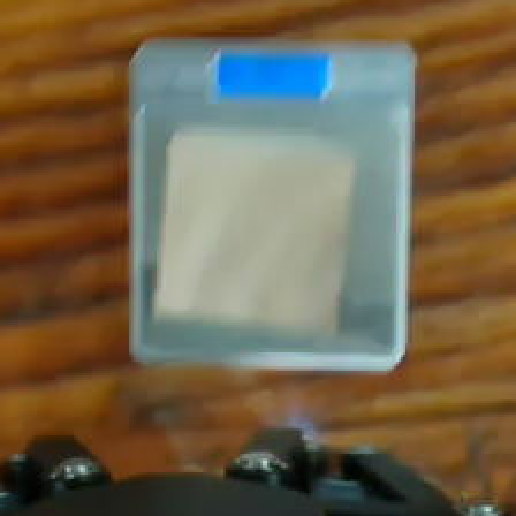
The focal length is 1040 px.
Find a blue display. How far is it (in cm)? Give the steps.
Location: (254, 74)
Endpoints: (215, 77), (330, 77)
Size in the image = 330 - 215 = 115 px
Real size ~ 4.4 cm
Distance = focal length * real size / size in the image = 1040 * 4.4 / 115 = 39.8 cm
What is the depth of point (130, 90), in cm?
40.7
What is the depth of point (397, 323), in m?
0.413
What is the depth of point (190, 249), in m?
0.413
